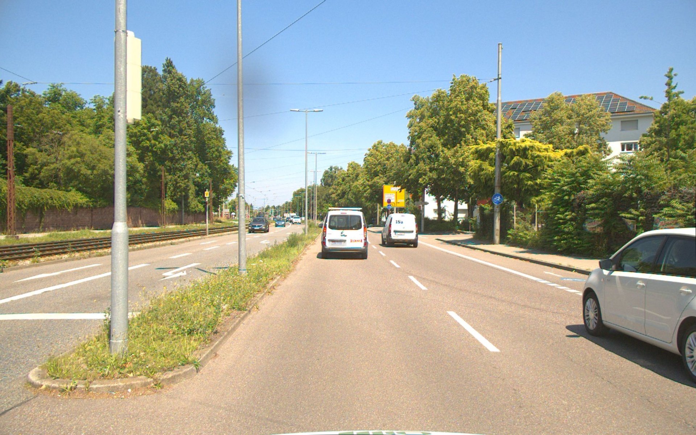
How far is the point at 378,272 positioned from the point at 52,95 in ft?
251

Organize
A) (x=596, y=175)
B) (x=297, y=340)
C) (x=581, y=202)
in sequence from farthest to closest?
(x=581, y=202)
(x=596, y=175)
(x=297, y=340)

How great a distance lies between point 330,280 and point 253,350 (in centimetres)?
774

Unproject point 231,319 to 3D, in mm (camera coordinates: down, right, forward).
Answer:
(1417, -1724, 8243)

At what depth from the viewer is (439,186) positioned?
199 feet

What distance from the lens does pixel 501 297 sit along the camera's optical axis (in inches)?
464

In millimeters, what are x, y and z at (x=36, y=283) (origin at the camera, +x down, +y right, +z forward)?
(1617, -7782, 14334)

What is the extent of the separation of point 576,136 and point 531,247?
1469 inches

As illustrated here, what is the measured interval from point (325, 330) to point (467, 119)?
52971 mm

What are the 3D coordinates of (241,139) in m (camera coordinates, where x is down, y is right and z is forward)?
(-1.63, -2.56, 13.37)

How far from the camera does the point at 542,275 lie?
16.9 m

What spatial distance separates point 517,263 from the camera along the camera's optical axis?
21.7m

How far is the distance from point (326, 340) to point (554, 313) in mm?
4469

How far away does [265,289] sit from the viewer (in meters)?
11.5

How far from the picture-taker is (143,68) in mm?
6062

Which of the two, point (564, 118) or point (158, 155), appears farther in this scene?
point (158, 155)

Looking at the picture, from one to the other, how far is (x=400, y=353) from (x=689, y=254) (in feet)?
10.6

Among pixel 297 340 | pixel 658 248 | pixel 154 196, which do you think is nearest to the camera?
pixel 658 248

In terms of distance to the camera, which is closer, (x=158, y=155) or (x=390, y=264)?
(x=390, y=264)

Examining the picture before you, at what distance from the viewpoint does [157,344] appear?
6449mm

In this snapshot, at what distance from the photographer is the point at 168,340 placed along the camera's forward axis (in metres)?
6.53

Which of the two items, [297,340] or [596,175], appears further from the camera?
[596,175]

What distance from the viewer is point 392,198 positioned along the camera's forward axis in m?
79.8
